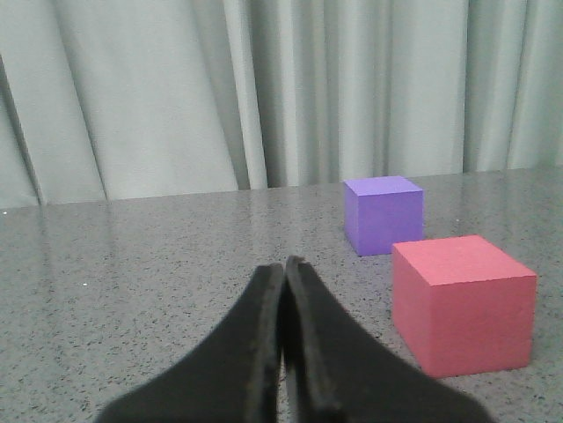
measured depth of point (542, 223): 457 mm
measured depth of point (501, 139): 673 mm
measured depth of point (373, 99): 661 mm
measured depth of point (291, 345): 96 mm
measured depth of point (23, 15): 570 mm
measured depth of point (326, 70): 662 mm
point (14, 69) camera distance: 587 mm
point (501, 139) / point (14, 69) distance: 712 mm
